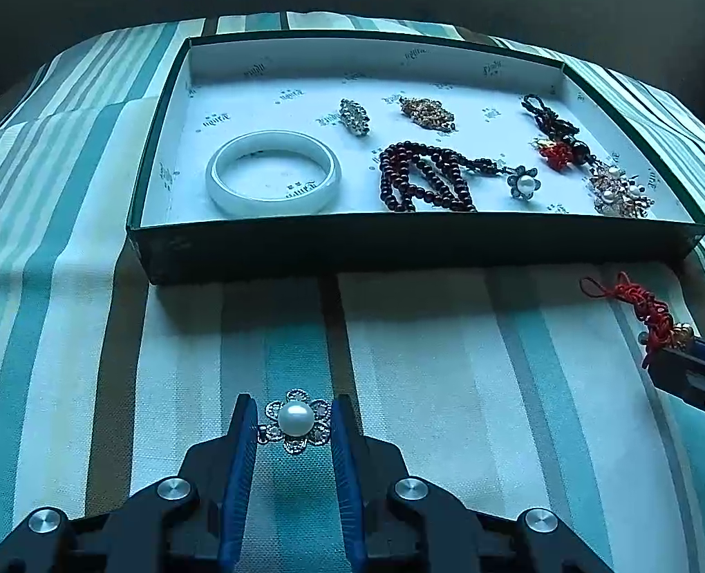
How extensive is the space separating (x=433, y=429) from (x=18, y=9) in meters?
0.891

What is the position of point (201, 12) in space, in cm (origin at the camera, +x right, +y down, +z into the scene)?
(-24.5, -48.8, 60.1)

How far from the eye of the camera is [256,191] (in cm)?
20.9

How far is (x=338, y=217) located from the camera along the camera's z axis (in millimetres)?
154

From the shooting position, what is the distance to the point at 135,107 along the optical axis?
0.850 ft

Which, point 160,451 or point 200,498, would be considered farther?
point 160,451

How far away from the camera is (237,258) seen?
0.539ft

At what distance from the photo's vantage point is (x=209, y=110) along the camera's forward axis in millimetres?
256

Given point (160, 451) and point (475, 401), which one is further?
point (475, 401)

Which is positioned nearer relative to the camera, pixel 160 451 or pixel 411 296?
pixel 160 451

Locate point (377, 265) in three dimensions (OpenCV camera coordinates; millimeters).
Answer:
(11, -9, 183)

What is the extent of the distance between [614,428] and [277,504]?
0.476ft

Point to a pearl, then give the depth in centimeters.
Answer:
(296,419), 12.2 centimeters

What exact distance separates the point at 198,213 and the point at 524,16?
33.10 inches

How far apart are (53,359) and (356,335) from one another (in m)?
0.127

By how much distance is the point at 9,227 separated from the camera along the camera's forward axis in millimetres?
179

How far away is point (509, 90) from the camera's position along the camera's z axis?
13.10 inches

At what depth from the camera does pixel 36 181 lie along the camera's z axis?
20.4 cm

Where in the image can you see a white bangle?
(272, 181)
